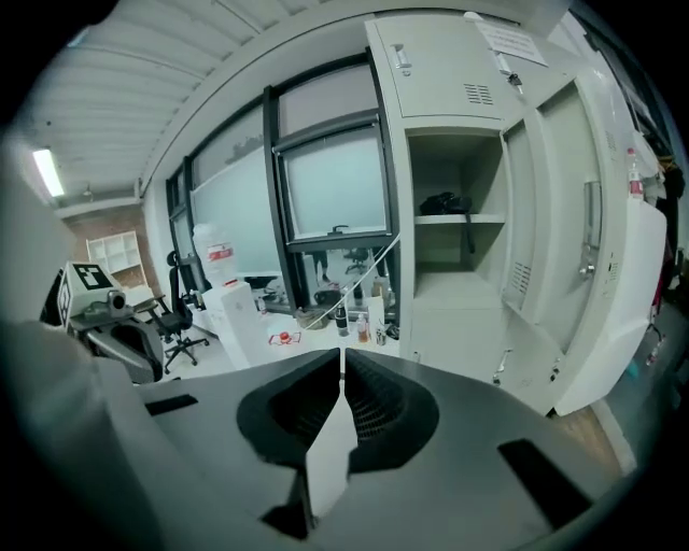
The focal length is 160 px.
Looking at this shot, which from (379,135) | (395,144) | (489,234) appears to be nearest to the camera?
(395,144)

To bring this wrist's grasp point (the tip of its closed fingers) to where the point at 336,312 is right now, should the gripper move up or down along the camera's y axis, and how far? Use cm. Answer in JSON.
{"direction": "down", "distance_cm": 22.4}

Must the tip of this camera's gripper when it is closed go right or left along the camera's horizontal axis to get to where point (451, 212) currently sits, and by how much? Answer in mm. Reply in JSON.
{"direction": "right", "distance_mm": 307}

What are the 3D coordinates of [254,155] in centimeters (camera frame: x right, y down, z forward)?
(-87.1, -113.2, 123.7)

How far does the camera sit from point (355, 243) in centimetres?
113.6

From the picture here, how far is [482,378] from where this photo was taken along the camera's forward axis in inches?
15.54

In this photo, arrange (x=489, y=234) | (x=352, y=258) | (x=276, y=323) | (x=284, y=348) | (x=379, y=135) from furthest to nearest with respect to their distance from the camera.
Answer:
(x=276, y=323) → (x=352, y=258) → (x=284, y=348) → (x=379, y=135) → (x=489, y=234)

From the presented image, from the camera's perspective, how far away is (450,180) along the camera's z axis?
59.7 centimetres

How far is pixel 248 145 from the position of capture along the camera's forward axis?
1233 mm

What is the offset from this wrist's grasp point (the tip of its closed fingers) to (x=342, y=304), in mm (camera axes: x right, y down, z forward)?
(-13, 163, 1038)

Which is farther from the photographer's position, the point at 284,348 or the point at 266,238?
the point at 266,238

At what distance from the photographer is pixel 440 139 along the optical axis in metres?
0.318

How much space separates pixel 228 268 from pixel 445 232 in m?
1.404

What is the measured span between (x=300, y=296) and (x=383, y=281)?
0.777 m

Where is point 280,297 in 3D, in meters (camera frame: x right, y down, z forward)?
(-0.714, 0.263, 1.704)

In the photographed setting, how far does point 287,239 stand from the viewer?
131.9cm

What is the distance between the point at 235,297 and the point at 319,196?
98.4 centimetres

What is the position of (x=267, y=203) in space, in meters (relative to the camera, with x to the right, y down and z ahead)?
(-0.710, -0.635, 1.332)

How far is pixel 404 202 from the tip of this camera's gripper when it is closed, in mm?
355

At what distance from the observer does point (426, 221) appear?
37.6 centimetres

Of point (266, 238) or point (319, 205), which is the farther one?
point (266, 238)

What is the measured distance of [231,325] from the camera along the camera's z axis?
3.313ft

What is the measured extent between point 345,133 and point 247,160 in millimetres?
1037

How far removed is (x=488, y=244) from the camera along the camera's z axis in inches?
16.40

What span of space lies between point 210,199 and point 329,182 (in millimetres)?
1682

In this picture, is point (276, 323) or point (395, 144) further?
point (276, 323)

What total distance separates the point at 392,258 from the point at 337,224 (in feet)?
1.602
